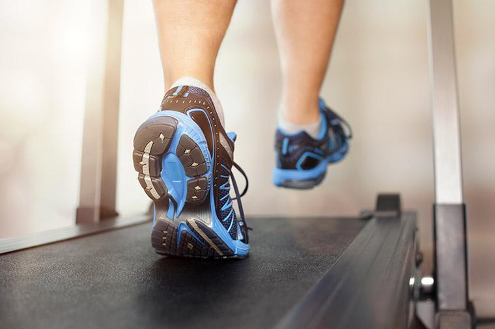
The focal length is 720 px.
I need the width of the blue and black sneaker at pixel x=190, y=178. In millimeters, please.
around 104 mm
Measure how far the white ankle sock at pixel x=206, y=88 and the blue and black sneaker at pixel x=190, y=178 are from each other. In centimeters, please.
around 10.7 cm
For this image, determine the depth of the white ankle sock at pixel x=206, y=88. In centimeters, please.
around 79.0 cm
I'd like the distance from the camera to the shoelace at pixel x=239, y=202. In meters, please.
around 0.859 m
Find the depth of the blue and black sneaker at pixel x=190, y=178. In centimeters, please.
around 75.0 cm
